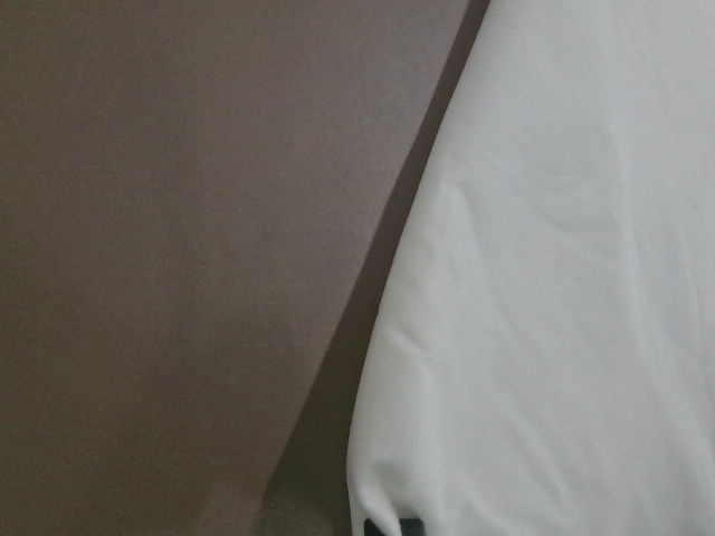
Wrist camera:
more remote of the spot at pixel (631, 361) and the spot at pixel (234, 210) - The spot at pixel (631, 361).
the spot at pixel (599, 338) depth from viewpoint - 22.4 centimetres.
depth diff the spot at pixel (674, 67) - the spot at pixel (225, 243) - 13.4 centimetres.
depth to the spot at pixel (131, 24) - 14.2 centimetres.
the spot at pixel (270, 104) camera range - 16.1 centimetres.
